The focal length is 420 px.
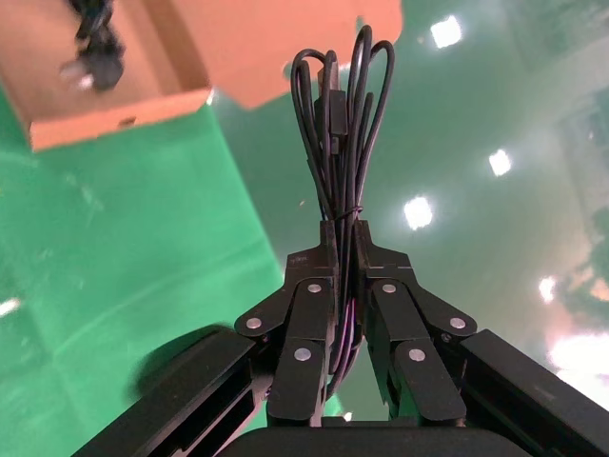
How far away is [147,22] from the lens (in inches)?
19.64

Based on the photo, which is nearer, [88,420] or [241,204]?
[88,420]

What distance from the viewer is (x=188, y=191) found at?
0.479 meters

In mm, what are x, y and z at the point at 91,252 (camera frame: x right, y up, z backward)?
(-205, -24, -407)

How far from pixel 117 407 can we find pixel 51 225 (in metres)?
0.180

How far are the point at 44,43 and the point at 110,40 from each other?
0.205 feet

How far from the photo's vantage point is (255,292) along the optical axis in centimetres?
49.5

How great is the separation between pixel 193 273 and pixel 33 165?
0.183 metres

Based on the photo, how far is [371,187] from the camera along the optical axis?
65.4 centimetres

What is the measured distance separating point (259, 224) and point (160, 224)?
0.121 meters

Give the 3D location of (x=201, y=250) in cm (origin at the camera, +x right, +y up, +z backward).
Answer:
(-11.5, -2.5, -47.0)

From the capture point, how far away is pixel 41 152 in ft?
1.324

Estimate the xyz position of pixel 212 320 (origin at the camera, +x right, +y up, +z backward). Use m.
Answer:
(-0.100, -0.101, -0.458)

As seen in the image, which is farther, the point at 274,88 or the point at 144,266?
the point at 274,88

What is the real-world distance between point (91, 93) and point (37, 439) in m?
0.331

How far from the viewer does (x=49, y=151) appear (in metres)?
0.408

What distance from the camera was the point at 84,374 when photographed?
379mm

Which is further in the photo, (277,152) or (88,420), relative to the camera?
(277,152)

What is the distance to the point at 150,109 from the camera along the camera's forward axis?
44.9 centimetres

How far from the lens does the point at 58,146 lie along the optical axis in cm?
41.3

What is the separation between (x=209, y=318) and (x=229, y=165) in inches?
7.34
